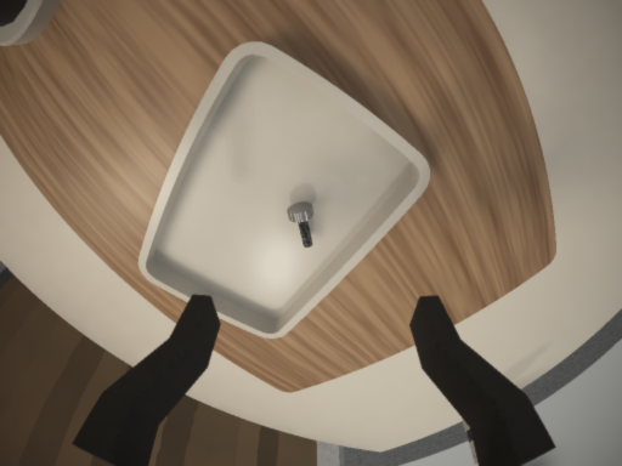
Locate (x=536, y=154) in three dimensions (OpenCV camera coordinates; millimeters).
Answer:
(154, -53, 142)

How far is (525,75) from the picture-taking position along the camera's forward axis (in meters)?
0.117

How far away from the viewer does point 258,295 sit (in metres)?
0.199

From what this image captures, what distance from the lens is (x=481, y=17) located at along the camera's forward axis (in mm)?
102

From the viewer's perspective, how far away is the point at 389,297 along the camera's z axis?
205 millimetres

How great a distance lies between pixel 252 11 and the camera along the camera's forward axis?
107mm

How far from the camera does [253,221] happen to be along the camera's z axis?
0.167 meters

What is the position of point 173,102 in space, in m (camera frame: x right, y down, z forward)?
(-0.076, -0.072, 0.130)

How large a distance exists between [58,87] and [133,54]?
2.72 inches

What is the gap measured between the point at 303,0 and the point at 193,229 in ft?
0.488

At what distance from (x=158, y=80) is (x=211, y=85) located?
44 mm

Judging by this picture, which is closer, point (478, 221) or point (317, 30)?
point (317, 30)

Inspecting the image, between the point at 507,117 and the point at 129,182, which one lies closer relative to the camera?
the point at 507,117

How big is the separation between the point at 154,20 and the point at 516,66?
0.210 meters

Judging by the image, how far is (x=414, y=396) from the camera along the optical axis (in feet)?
1.011

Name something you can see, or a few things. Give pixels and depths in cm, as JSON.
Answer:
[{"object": "bolt", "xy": [303, 215], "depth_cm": 14.9}, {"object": "tray", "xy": [266, 174], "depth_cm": 15.1}]

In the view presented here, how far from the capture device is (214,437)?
46.1 cm

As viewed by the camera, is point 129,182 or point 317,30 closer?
point 317,30
